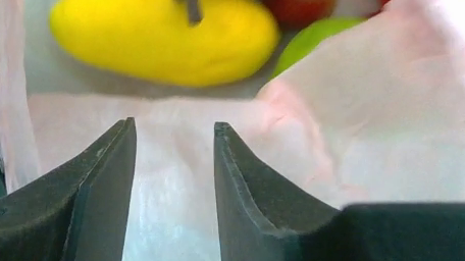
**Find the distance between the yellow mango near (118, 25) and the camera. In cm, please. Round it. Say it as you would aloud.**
twenty-two centimetres

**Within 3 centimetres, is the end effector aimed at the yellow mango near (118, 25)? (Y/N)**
N

